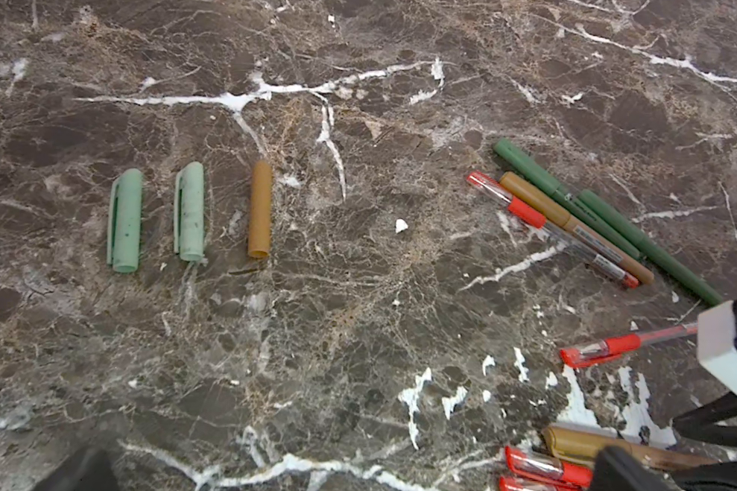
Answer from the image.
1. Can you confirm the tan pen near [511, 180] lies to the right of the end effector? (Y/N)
Y.
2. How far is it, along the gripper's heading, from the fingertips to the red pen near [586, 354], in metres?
Approximately 0.195 m.
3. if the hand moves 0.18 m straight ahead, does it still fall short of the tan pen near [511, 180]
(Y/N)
Y.
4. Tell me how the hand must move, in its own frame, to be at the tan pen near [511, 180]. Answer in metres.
Shift 0.124 m right, 0.081 m down and 0.281 m forward.
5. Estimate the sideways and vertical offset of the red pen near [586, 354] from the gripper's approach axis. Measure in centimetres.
Aligning the claw with the red pen near [586, 354] in gripper coordinates takes 16.2 cm right and 16.3 cm down.
